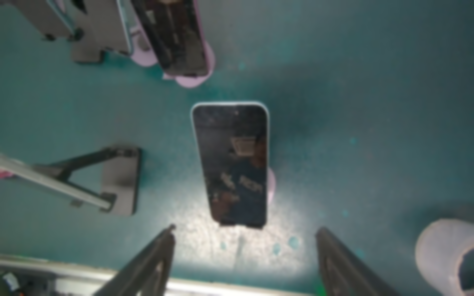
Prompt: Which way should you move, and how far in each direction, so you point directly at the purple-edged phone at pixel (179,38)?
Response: I'd say 79 mm to the left and 103 mm up.

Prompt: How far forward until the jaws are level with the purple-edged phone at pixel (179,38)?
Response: The purple-edged phone at pixel (179,38) is 178 mm ahead.

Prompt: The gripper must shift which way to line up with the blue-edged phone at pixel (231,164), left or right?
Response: Left.

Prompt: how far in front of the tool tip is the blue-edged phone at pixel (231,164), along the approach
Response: Estimated 80 mm.

